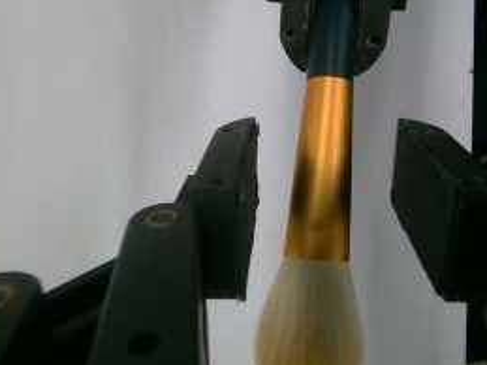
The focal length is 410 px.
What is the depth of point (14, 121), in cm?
20.7
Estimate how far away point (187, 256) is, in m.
0.06
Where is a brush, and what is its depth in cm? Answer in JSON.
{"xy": [309, 339], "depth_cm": 9.1}
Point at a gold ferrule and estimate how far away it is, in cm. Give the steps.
Position in the image: (316, 236)
Endpoints: (316, 258), (321, 77)
Apparent size = √((321 − 316)² + (258 − 77)²) = 181 px
Physical size ≈ 4.4 cm
Distance = focal length × physical size ÷ apparent size = 410 × 4.4 ÷ 181 = 10.0 cm
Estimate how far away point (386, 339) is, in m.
0.24
